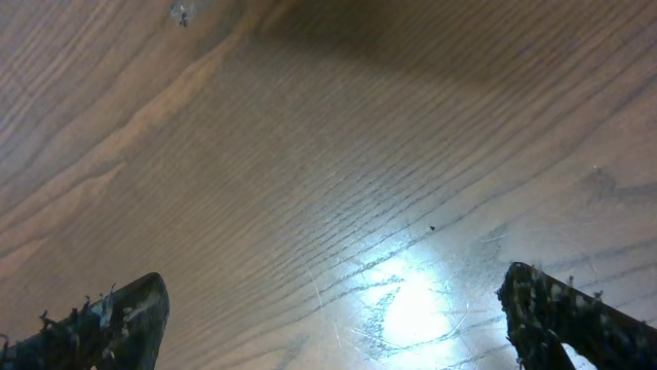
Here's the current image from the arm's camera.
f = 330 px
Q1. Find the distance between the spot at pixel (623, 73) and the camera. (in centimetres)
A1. about 17.2 centimetres

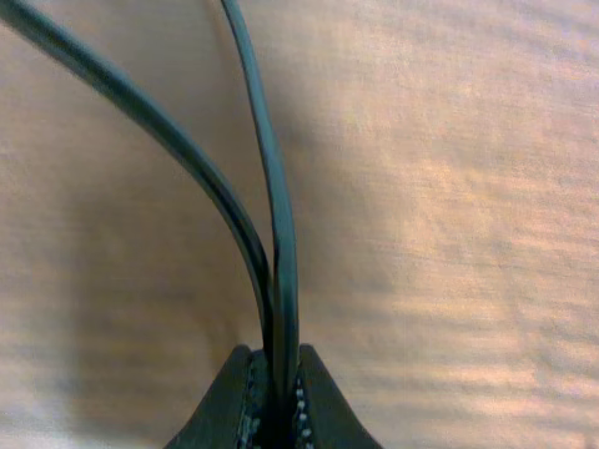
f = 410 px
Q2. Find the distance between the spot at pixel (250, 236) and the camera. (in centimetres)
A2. about 13.6 centimetres

